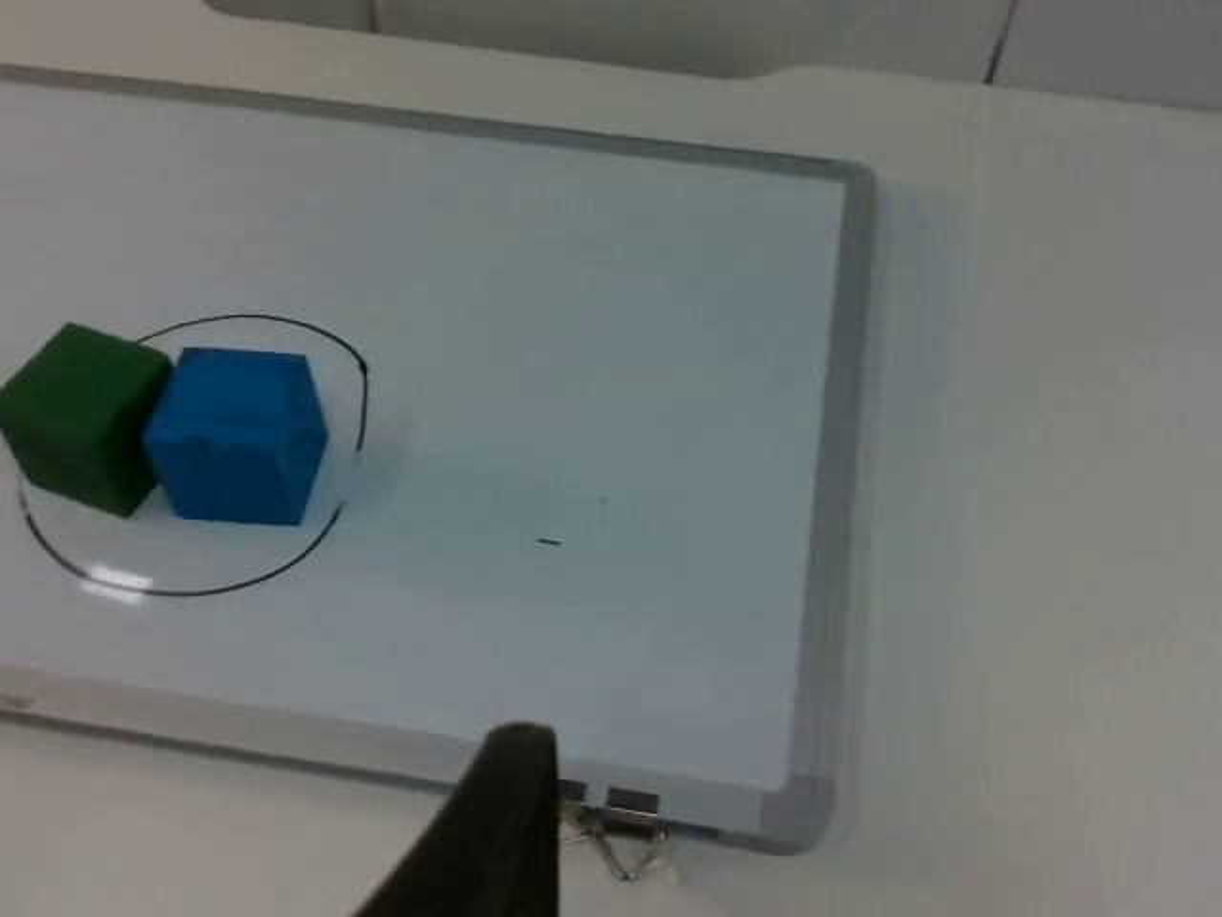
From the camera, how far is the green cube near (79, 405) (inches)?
17.6 in

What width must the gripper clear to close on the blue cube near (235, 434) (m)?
0.071 m

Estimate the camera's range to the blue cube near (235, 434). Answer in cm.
43.3 cm

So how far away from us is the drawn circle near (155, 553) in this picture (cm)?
46.1 cm

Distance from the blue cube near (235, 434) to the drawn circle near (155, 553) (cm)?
6.7 cm

